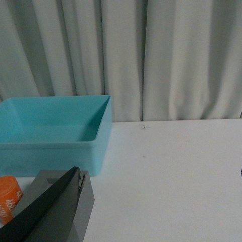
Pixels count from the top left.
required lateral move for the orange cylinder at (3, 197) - left
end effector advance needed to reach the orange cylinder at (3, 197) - 5.5 in
